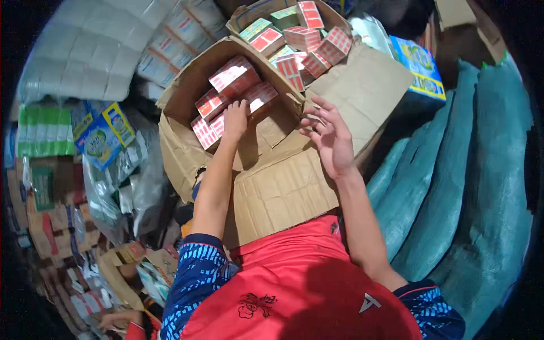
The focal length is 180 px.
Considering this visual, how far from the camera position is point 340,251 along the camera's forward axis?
1.082 feet

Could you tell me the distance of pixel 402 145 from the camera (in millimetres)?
612

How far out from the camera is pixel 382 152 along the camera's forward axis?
0.675 m

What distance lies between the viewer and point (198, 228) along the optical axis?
0.291 metres

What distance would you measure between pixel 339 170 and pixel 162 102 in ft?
1.777

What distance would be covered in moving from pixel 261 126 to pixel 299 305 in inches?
23.11

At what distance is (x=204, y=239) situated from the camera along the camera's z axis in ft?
0.999

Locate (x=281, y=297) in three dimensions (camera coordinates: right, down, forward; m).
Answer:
(0.014, 0.195, 0.216)

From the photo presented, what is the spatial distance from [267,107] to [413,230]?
0.621 metres

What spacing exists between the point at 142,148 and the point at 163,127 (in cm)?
30.4

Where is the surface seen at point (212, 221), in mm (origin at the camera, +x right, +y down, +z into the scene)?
(-109, 91, 296)

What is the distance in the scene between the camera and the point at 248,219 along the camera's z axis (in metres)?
0.373

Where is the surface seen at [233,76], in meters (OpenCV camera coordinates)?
(-0.116, -0.282, 0.460)

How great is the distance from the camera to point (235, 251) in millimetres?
388

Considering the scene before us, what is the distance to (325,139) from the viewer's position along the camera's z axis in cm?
33.5

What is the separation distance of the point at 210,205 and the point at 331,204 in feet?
0.801

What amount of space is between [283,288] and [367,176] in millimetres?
636

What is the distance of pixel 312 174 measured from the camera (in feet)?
1.230
